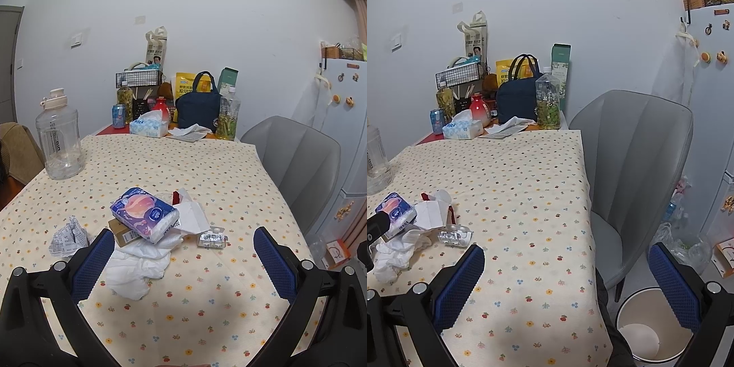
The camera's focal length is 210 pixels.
* **depth of the bin at pixel <650, 326>:** 0.57 metres.
* **point <647, 53> distance to camera:** 0.92 metres.
* **point <555, 259> depth from viewpoint:** 0.27 metres.
* **depth at point <559, 279>:** 0.24 metres.
* **front-most of point <429, 289>, point <575, 161>:** Point <429, 289>.
